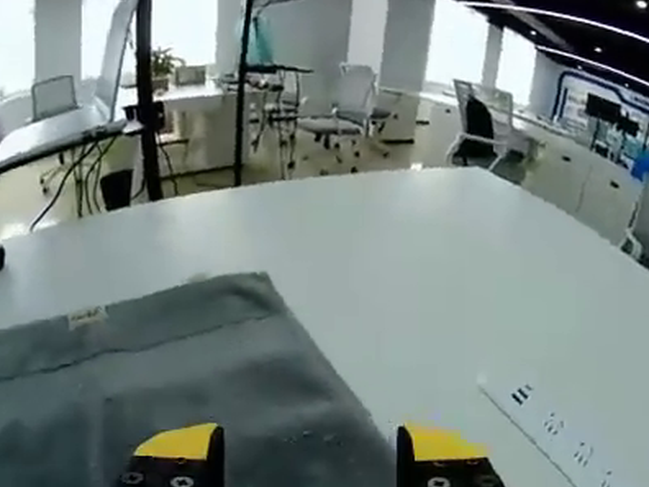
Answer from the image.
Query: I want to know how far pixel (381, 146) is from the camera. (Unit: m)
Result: Somewhere near 3.896 m.
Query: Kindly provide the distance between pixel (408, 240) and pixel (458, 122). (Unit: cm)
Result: ~279.3 cm
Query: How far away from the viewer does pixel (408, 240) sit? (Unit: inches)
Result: Roughly 17.7 in from the viewpoint.
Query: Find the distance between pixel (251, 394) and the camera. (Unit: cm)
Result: Pixel (251, 394) sits about 22.4 cm away.
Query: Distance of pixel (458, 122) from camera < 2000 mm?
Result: no
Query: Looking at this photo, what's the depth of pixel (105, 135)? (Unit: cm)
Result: About 43.9 cm.
